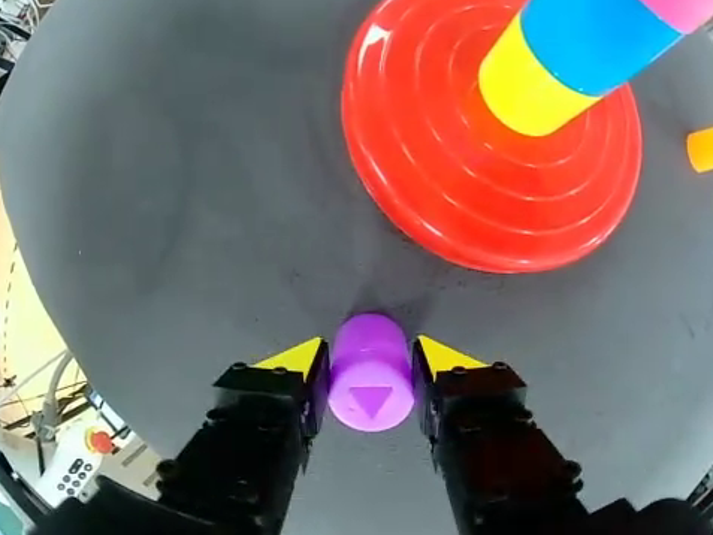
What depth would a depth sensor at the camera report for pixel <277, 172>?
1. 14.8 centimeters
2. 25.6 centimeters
1. 14.8 centimeters

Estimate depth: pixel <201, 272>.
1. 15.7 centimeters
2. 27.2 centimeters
1. 15.7 centimeters

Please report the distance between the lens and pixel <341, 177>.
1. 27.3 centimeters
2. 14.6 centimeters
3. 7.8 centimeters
2. 14.6 centimeters

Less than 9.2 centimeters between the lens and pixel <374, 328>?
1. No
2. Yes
1. No

